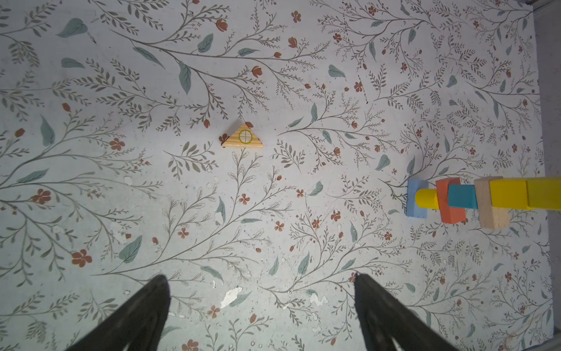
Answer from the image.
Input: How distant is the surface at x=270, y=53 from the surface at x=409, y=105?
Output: 26.5 cm
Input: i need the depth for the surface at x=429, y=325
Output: 34.4 cm
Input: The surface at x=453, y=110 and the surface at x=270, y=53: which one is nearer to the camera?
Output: The surface at x=270, y=53
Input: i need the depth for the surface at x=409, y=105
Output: 35.3 cm
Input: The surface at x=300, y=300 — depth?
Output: 28.7 cm
